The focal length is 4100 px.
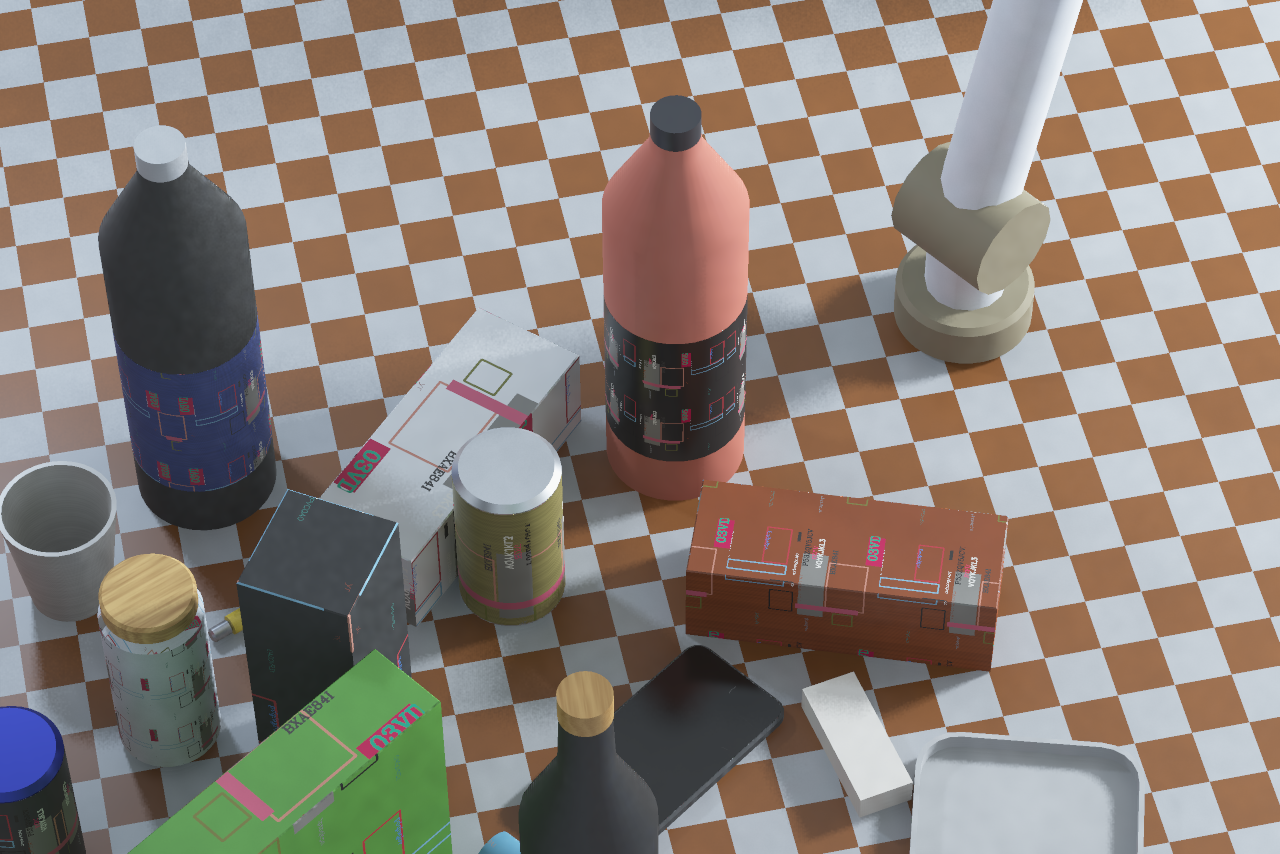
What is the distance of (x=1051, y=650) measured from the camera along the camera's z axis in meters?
2.516

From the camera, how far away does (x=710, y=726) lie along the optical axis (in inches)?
97.36

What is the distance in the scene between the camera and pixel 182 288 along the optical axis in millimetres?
2395

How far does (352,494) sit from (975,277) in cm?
41.6

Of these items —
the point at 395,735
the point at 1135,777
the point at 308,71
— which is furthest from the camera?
the point at 308,71

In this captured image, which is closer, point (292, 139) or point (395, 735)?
point (395, 735)

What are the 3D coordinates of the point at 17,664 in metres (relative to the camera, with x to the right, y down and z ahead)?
(-0.382, 0.146, 2.514)

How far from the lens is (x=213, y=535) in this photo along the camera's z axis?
2.575m

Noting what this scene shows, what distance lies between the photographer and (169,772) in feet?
8.085

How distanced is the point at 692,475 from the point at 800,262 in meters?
0.211

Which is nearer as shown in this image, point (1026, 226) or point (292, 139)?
point (1026, 226)

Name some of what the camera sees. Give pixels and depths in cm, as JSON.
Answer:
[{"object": "jar", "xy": [159, 660], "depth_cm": 237.4}, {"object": "bottle", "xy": [675, 309], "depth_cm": 244.3}]

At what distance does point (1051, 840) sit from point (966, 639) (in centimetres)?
13.7

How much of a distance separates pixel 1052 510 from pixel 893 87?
0.375 meters

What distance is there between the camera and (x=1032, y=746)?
96.91 inches

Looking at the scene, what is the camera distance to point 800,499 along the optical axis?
250.6cm

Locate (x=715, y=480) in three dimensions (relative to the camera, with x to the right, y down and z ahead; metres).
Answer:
(0.048, 0.034, 2.587)

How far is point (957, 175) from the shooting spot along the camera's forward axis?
101.07 inches
